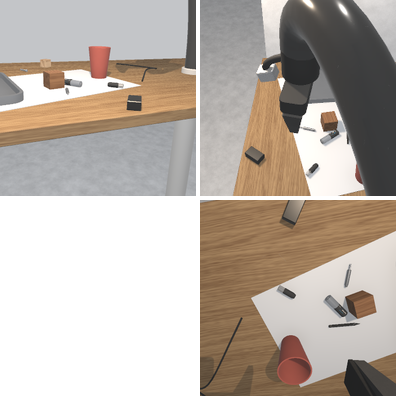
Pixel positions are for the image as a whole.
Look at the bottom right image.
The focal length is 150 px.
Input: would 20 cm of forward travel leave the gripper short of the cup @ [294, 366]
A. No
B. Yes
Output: B. Yes
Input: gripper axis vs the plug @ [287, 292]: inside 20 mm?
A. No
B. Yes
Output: A. No
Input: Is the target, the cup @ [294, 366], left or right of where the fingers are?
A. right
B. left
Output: A. right
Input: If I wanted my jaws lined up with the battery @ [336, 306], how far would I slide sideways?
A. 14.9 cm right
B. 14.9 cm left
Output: A. 14.9 cm right
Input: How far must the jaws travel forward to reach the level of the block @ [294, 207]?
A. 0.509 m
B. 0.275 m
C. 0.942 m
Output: B. 0.275 m
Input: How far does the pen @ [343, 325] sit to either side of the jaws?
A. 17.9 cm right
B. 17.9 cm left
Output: A. 17.9 cm right
